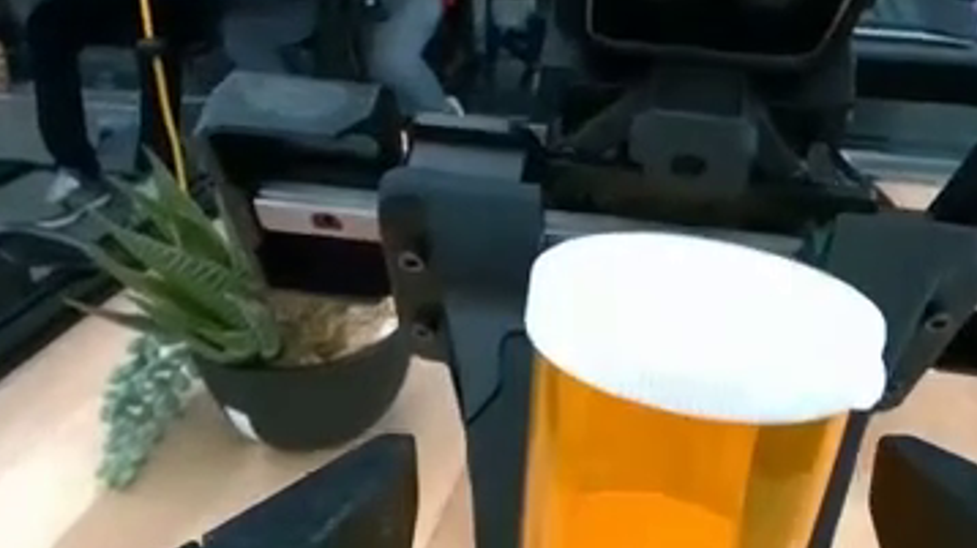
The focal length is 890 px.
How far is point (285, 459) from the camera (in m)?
0.387
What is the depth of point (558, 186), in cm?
17.4
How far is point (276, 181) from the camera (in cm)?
17.6
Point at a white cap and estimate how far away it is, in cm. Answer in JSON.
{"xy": [689, 323], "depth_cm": 10.1}
